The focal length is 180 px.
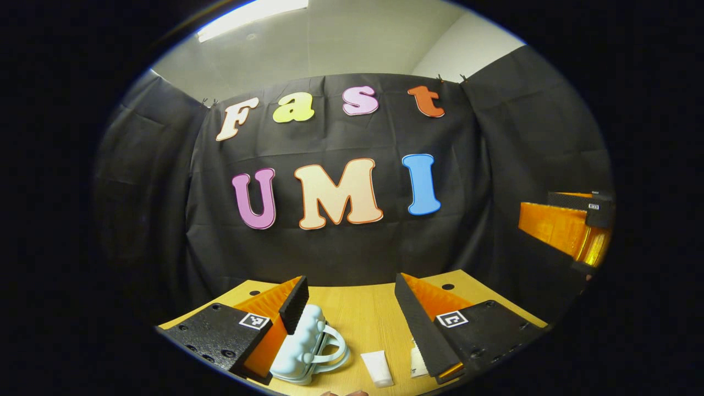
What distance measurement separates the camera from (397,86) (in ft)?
2.548

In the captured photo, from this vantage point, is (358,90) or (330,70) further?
(330,70)

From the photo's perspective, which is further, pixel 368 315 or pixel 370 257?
pixel 370 257

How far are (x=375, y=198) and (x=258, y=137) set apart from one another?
69.1 centimetres

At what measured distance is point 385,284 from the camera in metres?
0.690

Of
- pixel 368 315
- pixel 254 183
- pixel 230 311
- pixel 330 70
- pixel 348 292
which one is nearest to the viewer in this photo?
pixel 230 311

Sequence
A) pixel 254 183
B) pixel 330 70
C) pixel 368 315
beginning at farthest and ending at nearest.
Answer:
pixel 330 70 → pixel 254 183 → pixel 368 315

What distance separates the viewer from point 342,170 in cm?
74.6

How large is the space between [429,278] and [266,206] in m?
0.827

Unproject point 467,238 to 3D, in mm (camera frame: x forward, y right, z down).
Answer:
(683, 544, 199)

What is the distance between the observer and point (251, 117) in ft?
2.537

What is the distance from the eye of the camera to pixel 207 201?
0.770 m

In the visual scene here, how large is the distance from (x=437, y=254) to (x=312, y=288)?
0.601 meters

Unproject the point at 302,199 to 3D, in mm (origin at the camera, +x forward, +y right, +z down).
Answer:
(737, -211, -11)

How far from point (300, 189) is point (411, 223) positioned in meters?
0.511

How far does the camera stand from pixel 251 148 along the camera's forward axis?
766 mm

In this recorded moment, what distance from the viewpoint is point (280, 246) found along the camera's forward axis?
0.740 meters

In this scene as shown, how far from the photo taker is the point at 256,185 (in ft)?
2.464

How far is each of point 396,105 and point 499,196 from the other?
727 millimetres

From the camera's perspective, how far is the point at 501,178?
2.011ft

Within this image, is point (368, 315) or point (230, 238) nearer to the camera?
point (368, 315)

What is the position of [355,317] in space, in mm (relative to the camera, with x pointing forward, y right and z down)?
(466, 13, 434)

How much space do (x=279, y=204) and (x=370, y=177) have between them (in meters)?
0.424
